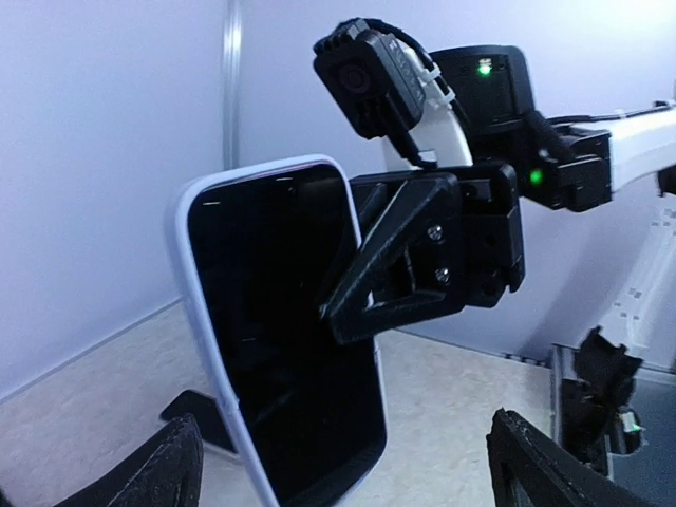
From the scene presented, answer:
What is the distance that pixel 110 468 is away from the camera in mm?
333

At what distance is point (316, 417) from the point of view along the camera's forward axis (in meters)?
0.127

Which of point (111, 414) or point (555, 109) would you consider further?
point (555, 109)

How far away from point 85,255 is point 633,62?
968 mm

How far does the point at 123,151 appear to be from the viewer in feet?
1.847

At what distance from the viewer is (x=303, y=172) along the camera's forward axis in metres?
0.123

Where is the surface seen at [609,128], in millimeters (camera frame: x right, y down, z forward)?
(208, -96, 222)

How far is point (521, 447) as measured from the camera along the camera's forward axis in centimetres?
7.3

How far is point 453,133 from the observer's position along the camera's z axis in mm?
169

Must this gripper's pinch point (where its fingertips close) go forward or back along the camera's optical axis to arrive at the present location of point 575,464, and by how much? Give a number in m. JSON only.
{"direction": "back", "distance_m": 0.035}

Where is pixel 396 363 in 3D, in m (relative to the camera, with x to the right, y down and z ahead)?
(0.092, 0.175, 0.576)

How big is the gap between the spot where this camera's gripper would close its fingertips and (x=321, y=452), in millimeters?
43

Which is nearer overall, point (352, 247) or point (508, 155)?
point (352, 247)

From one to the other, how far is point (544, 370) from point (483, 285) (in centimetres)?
50.5

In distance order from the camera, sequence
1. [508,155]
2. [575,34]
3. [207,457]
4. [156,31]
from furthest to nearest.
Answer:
1. [156,31]
2. [575,34]
3. [207,457]
4. [508,155]

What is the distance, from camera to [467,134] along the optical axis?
225 millimetres

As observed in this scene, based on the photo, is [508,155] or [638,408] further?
[638,408]

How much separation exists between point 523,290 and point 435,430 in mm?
326

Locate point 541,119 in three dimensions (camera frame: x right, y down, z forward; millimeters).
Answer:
(136, -90, 215)

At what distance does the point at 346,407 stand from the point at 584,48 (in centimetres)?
63.8

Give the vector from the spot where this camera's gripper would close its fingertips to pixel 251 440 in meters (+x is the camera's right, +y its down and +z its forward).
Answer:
(-0.029, 0.009, 0.013)

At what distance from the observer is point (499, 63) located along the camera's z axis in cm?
20.5

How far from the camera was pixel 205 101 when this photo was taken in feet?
2.326

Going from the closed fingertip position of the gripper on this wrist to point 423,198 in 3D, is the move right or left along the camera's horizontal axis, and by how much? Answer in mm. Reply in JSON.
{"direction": "right", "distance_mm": 33}

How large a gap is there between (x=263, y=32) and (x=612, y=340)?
0.829 meters

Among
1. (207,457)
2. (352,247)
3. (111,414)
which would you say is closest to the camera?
(352,247)

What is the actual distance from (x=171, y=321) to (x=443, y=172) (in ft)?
2.053
